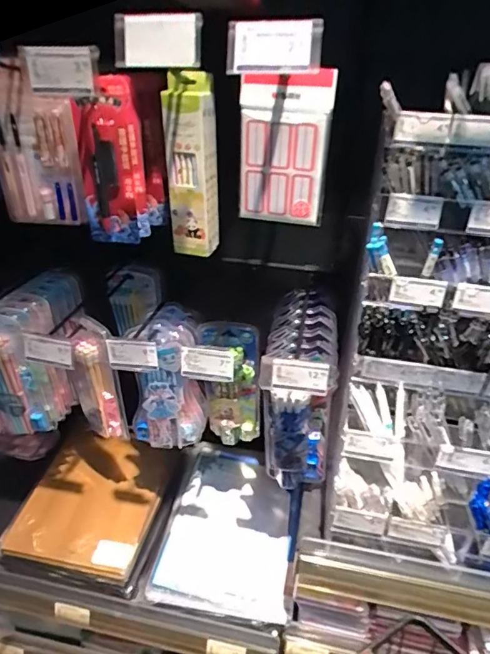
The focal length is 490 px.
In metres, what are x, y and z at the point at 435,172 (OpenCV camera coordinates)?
(0.244, -0.197, 0.623)

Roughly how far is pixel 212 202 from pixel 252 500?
2.029 ft

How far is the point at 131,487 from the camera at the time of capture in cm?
97.4

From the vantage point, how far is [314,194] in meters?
0.570

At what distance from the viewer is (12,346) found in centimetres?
73.3

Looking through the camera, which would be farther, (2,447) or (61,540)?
(2,447)

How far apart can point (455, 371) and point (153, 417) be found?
1.499 feet

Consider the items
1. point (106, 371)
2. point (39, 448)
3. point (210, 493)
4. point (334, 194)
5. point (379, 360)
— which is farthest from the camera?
point (39, 448)

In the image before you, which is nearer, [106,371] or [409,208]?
[409,208]

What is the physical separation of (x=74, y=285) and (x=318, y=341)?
428mm

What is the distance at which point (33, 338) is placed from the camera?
2.099 ft

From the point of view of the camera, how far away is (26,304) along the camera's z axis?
0.746 metres

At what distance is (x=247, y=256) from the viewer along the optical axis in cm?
92.0

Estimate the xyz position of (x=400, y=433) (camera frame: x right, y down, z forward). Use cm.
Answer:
(20.9, 14.2, 65.3)

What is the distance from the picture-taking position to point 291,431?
0.680m

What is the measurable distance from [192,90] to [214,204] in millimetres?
135

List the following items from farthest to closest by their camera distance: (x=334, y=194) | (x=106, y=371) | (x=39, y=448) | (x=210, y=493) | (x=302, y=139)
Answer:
(x=39, y=448)
(x=210, y=493)
(x=334, y=194)
(x=106, y=371)
(x=302, y=139)

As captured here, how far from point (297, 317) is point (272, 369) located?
19.2 centimetres

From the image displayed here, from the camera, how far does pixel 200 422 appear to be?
32.89 inches

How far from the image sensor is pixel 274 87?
20.78 inches

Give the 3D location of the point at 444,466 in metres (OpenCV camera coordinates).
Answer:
(0.260, 0.181, 0.636)

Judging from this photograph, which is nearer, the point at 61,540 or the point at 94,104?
the point at 94,104

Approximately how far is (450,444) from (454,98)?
0.449 meters
